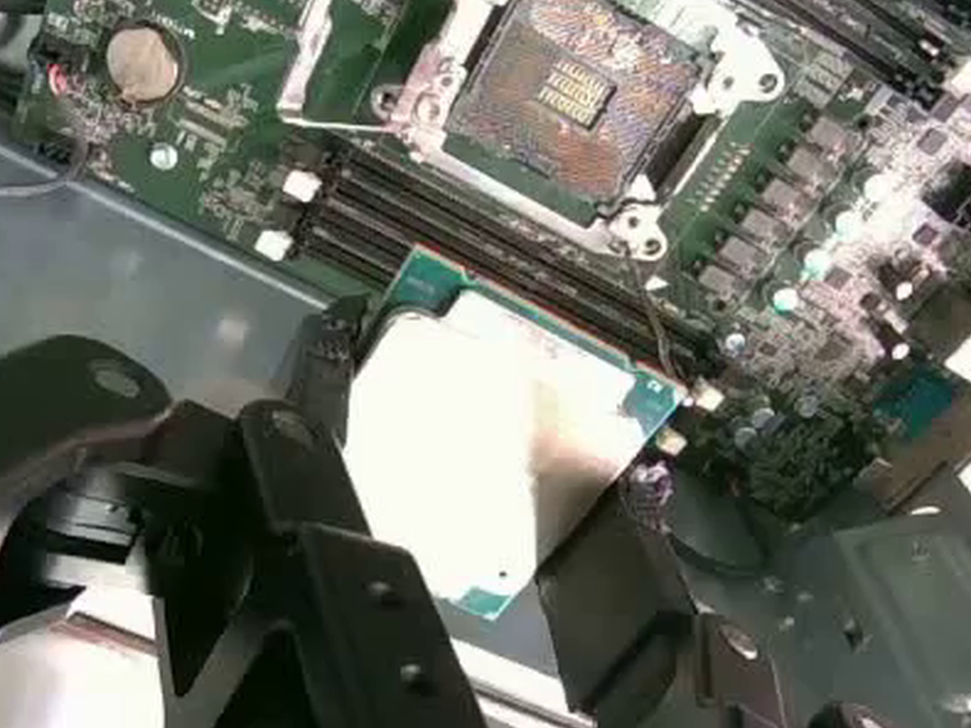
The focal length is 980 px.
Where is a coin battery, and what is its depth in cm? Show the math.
Position in the image: (136, 60)
Opposite edges: (106, 63), (178, 63)
Apparent size = 178 - 106 = 72 px
True size ≈ 2.0 cm
Distance from the camera = focal length * true size / apparent size = 980 * 2.0 / 72 = 27.2 cm
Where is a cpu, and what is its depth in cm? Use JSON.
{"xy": [512, 411], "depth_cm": 14.3}
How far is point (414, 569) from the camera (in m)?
0.10
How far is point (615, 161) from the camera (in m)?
0.29
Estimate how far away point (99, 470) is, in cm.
10.2
